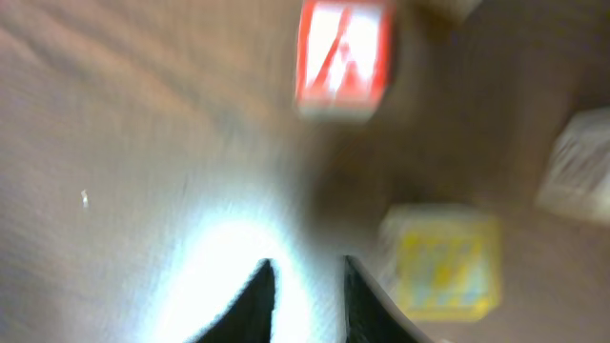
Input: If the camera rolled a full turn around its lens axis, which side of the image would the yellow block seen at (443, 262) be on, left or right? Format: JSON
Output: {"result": "right"}
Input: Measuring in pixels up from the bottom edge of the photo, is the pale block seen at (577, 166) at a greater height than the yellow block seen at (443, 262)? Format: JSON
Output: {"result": "yes"}
